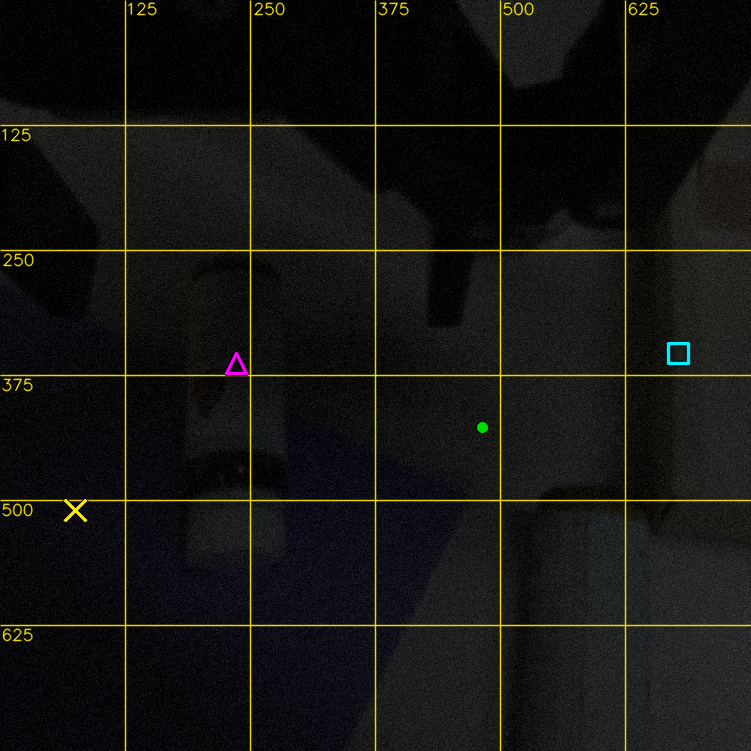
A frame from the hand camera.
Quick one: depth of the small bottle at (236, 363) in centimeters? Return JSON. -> {"answer_cm": 19.2}
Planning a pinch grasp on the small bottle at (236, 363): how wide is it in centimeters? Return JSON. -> {"answer_cm": 2.5}
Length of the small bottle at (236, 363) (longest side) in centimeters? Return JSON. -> {"answer_cm": 7.9}
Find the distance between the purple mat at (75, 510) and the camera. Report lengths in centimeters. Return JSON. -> {"answer_cm": 19.4}
